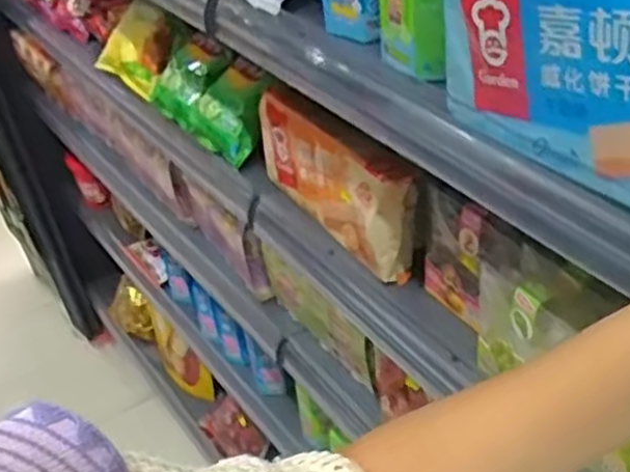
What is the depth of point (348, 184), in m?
0.760
